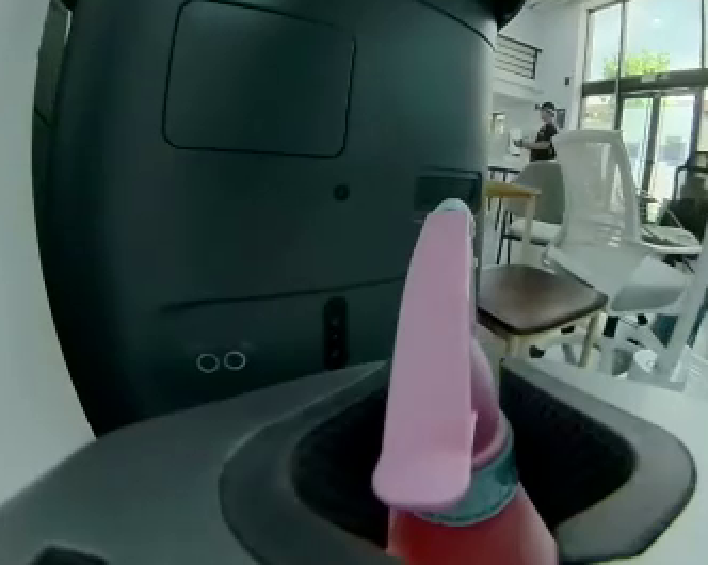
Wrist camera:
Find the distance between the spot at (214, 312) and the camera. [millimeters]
Roughly 303 millimeters.
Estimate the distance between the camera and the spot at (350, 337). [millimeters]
Approximately 374 millimeters.
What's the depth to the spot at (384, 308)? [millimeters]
Roughly 380 millimeters from the viewpoint.
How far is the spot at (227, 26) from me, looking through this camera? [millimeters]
Depth: 214 millimeters.
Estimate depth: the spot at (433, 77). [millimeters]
298 millimeters.
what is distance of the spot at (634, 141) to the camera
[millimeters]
Close to 3432 millimeters.
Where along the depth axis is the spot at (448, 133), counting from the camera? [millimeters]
Around 335 millimeters.
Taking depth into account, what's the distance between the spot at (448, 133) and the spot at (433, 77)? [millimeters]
They're about 68 millimeters apart.
